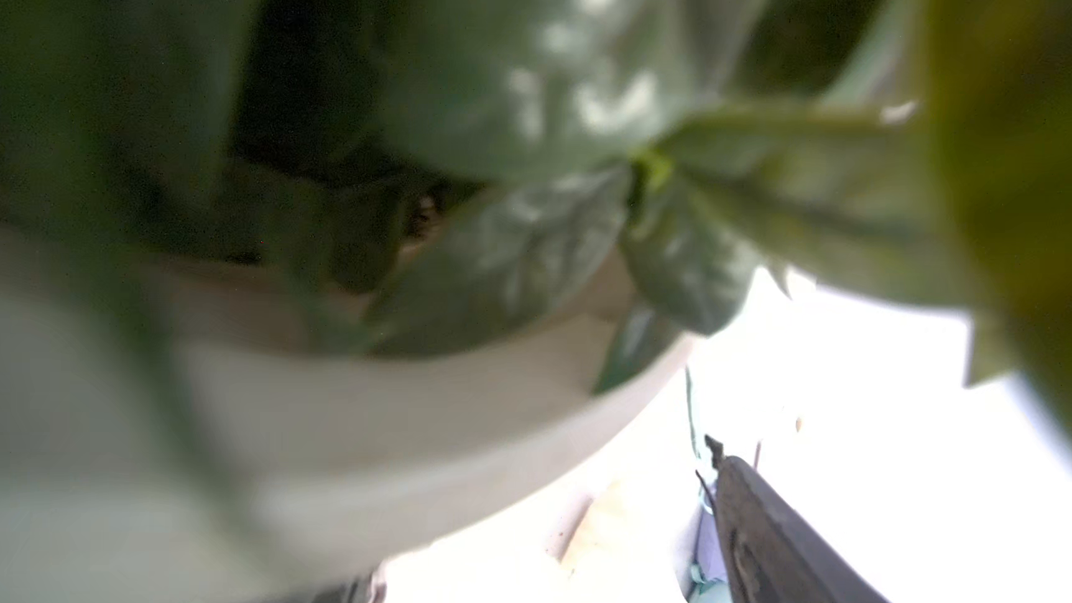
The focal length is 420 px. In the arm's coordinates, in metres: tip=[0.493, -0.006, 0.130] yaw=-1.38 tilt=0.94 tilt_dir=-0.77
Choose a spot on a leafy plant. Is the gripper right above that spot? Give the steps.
Leafy plant: pixel (643, 78)
Going straight down, the gripper lands at: (355, 379)
Error right in the image ~ -0.037 m, ignoring height (the point only appears right of the landing spot because of the viewpoint)
Error up in the image ~ 0.064 m
Image right, in the arm's axes = (cos(yaw), sin(yaw)) = (cos(-1.38), sin(-1.38)) = (0.190, -0.982)
Image up, in the arm's axes = (-sin(yaw), cos(yaw)) = (0.982, 0.190)
Move = error right * image right + error up * image up = -0.037 * (0.190, -0.982) + 0.064 * (0.982, 0.190) = (0.056, 0.048) m
New position = tip + move = (0.493, -0.006) + (0.056, 0.048) = (0.549, 0.042) m
Distance to move = sqrt(0.056**2 + 0.048**2) = 0.074 m
Lined up (within 0.02 m)? 0.074 >= 0.02, so no
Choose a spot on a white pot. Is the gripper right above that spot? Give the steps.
White pot: pixel (374, 454)
Going straight down, the gripper lands at: (355, 379)
Error right in the image ~ -0.053 m, ignoring height (the point only appears right of the landing spot because of the viewpoint)
Error up in the image ~ 0.031 m, ignoring height (the point only appears below the landing spot because of the viewpoint)
Image right, in the arm's axes = (cos(yaw), sin(yaw)) = (cos(-1.38), sin(-1.38)) = (0.190, -0.982)
Image up, in the arm's axes = (-sin(yaw), cos(yaw)) = (0.982, 0.190)
Move = error right * image right + error up * image up = -0.053 * (0.190, -0.982) + 0.031 * (0.982, 0.190) = (0.020, 0.058) m
New position = tip + move = (0.493, -0.006) + (0.020, 0.058) = (0.513, 0.052) m
Distance to move = sqrt(0.020**2 + 0.058**2) = 0.061 m
Lined up (within 0.02 m)? 0.061 >= 0.02, so no
